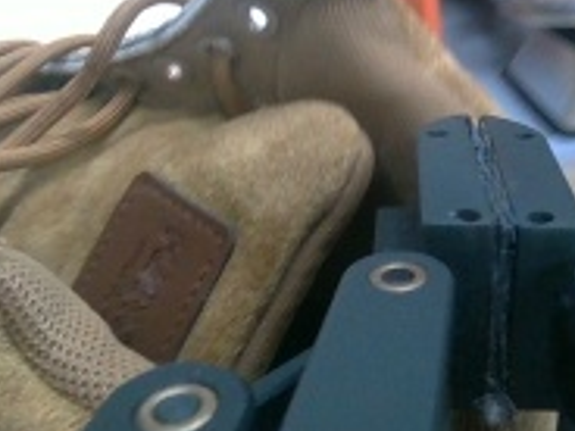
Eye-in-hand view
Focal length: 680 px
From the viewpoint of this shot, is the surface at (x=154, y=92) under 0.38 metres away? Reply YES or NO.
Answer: YES
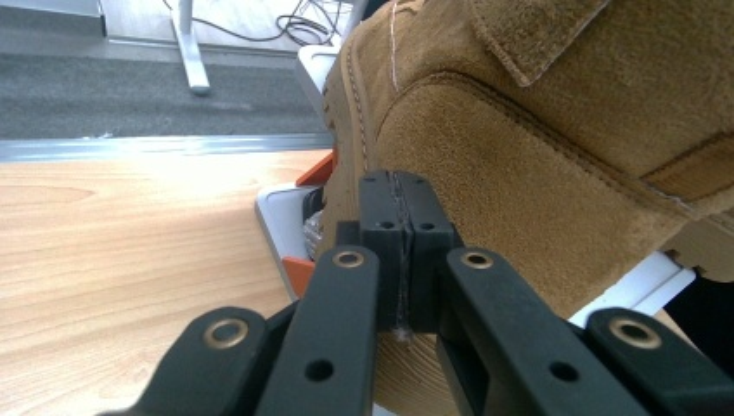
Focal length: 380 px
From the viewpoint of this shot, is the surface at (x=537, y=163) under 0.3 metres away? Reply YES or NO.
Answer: YES
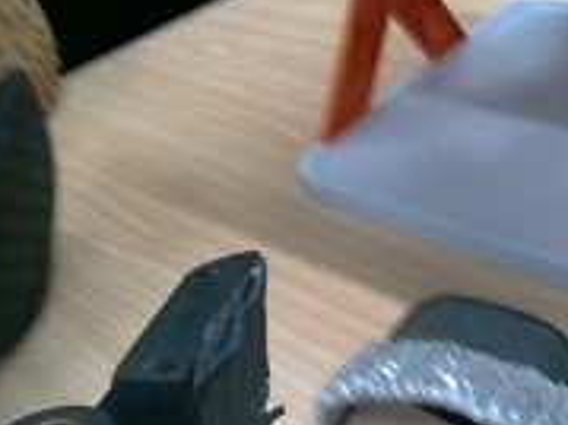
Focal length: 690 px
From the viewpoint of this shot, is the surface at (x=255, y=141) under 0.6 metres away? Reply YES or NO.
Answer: YES
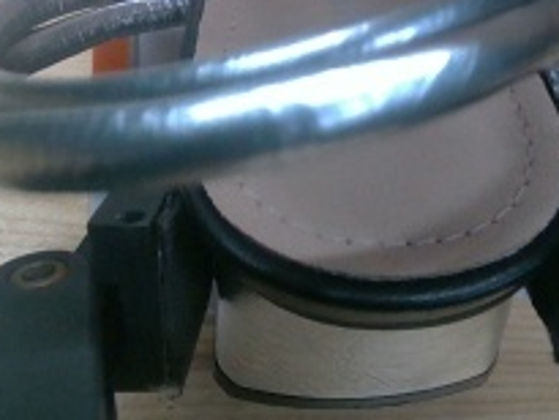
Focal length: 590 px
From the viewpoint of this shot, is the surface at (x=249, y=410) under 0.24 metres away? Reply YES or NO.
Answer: YES
